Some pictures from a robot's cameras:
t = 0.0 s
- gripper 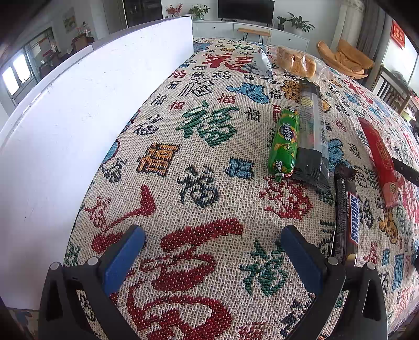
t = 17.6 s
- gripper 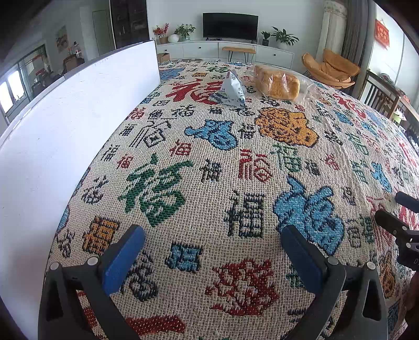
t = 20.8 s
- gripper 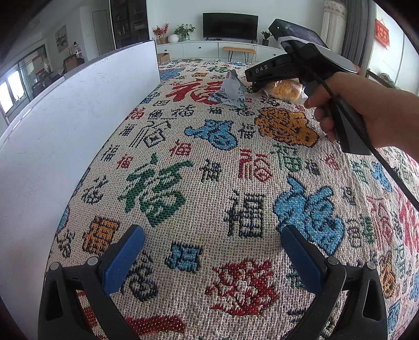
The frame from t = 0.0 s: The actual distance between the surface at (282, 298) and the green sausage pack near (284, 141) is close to 12.4 centimeters.
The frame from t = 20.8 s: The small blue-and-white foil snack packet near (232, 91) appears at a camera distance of 19.9 centimeters.
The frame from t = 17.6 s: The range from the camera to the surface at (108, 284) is 5.2 centimeters.
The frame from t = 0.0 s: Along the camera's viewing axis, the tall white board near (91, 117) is 10.9 centimeters out.
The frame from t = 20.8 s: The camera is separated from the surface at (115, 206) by 12.1 centimeters.
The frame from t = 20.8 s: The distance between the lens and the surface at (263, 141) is 16.8 centimeters.
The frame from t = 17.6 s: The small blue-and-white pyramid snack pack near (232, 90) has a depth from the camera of 19.8 centimeters.
